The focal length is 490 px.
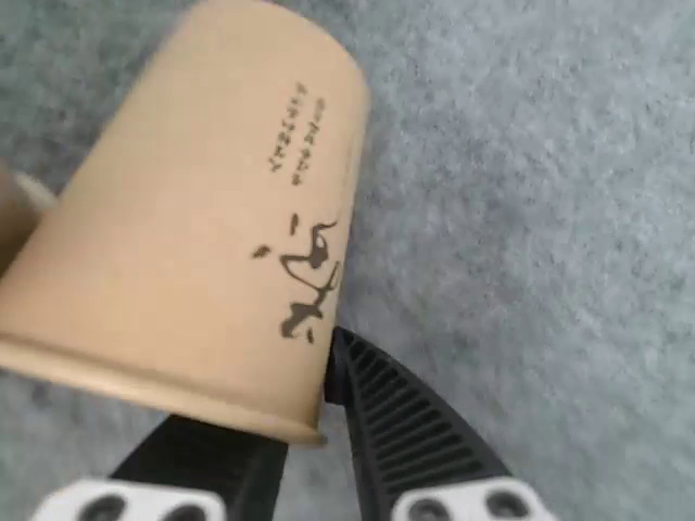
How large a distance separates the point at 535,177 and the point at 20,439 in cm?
18.3

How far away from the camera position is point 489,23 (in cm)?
19.5

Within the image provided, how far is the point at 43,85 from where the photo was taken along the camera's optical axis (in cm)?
14.2

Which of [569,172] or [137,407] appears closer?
[137,407]

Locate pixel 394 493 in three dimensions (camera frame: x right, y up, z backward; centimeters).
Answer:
(0.6, -3.8, -8.1)

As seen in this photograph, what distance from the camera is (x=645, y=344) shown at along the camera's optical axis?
0.614 feet

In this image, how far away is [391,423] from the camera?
0.317ft

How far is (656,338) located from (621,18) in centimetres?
14.0

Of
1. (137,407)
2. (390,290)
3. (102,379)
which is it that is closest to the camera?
(102,379)

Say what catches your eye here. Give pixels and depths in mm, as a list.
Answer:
- tipped-over cup (207, 217): 95 mm

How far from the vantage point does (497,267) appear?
0.174 meters

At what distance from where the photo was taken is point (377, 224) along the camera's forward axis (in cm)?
16.4

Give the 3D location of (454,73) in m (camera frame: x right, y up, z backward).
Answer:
(0.036, 0.071, -0.185)

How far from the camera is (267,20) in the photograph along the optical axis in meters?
0.125

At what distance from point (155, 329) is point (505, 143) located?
0.146 m

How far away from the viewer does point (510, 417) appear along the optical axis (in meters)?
0.166

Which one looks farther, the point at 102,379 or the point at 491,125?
the point at 491,125

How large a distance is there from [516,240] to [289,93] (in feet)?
0.328
